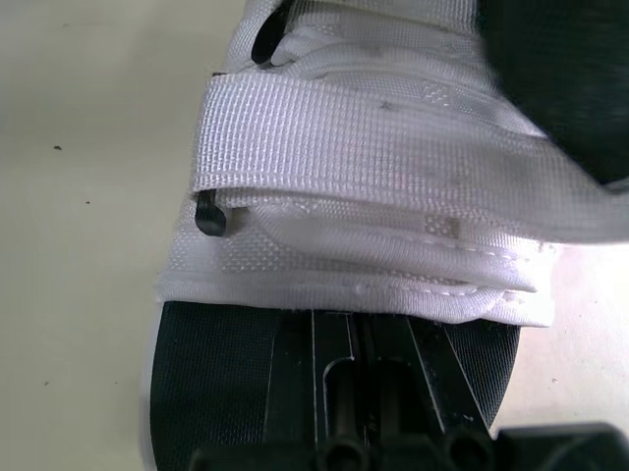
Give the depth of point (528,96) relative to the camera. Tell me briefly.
6.7 cm or so.

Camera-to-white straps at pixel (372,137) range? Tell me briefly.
About 6.8 cm from the camera.

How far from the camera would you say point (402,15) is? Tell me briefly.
7.7 cm, roughly.

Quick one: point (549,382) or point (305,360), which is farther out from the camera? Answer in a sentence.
That would be point (549,382).

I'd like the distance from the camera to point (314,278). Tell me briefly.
Approximately 7.5 cm.

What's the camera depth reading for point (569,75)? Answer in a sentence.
It's roughly 6.4 cm from the lens.

